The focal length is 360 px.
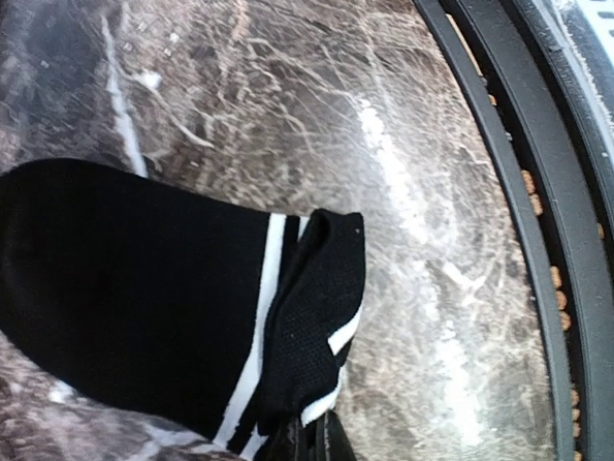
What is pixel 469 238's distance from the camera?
0.104m

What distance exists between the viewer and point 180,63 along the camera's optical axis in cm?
11.1

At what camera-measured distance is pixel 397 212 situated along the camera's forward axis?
0.345ft

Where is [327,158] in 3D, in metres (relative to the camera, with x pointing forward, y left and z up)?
(0.107, -0.006, 0.022)

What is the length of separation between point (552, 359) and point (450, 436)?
0.151 ft

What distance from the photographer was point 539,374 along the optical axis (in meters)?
0.099

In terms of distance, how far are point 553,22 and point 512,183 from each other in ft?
0.269

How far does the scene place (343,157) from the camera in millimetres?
107

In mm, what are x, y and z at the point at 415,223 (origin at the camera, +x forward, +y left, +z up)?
(105, -33, 2)

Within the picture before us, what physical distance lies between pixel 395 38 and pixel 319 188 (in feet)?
0.203

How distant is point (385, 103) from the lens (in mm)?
108

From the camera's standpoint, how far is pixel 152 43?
0.367ft

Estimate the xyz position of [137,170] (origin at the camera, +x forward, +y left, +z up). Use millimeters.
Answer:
(108, 56, 20)

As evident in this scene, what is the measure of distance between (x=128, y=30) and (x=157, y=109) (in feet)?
0.140

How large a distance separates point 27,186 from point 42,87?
0.044 meters

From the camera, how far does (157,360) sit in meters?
0.099

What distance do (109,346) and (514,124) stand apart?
16.0cm

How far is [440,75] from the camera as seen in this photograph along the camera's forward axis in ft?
0.358
